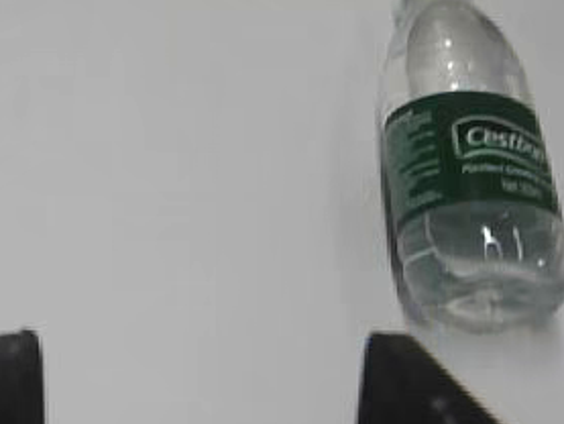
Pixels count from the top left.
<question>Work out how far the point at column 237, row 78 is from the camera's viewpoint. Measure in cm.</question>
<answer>45.3 centimeters.</answer>
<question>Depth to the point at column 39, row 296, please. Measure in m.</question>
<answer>0.376 meters.</answer>
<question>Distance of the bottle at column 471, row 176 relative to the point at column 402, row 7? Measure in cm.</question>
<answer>11.7 centimeters.</answer>
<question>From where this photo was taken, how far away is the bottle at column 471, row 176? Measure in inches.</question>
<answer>14.7 inches.</answer>
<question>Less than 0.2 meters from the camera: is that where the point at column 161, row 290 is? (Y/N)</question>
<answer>N.</answer>
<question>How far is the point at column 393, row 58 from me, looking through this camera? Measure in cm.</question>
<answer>42.5 centimeters.</answer>
